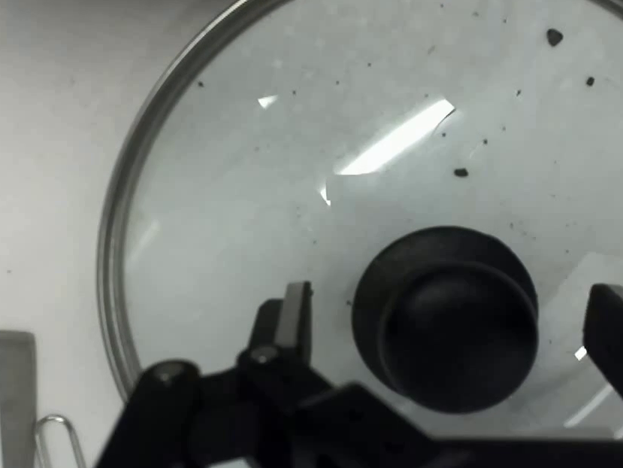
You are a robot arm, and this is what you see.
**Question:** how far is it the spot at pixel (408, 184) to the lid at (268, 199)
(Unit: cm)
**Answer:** Estimated: 5.3 cm.

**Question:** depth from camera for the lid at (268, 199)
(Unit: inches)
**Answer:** That's 8.3 in.

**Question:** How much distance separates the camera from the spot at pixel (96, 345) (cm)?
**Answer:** 22.8 cm.

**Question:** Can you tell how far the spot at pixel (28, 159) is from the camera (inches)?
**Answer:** About 8.6 in.

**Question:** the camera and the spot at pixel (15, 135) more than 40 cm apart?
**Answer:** No.

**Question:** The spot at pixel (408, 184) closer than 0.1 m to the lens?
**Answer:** No.

